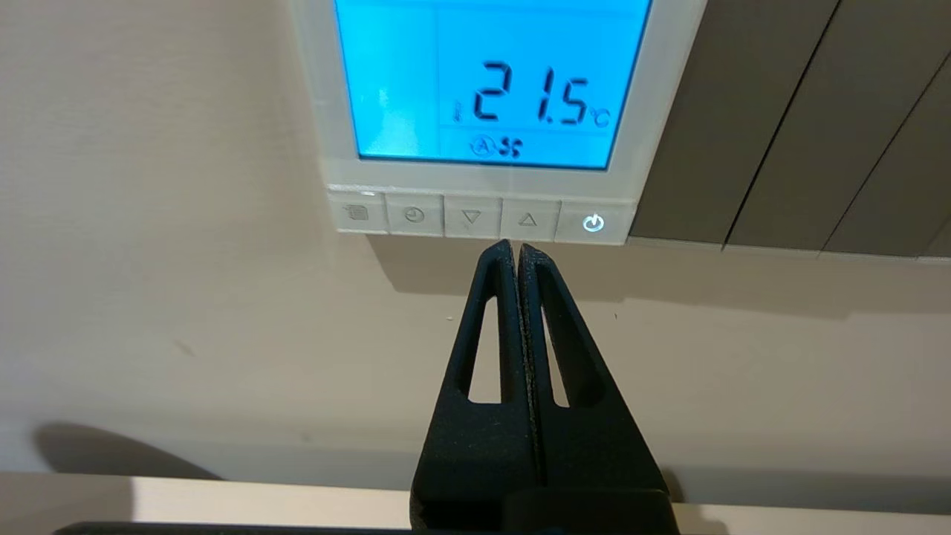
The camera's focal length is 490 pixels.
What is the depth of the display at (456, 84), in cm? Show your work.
True span: about 6.5 cm
Opposite edges: (347, 84), (628, 84)
Apparent span = 628 - 347 = 281 px
Distance = focal length * true span / apparent span = 490 * 6.5 / 281 = 11.3 cm
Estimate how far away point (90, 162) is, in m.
0.15
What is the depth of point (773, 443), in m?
0.27
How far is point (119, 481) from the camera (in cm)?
26.1
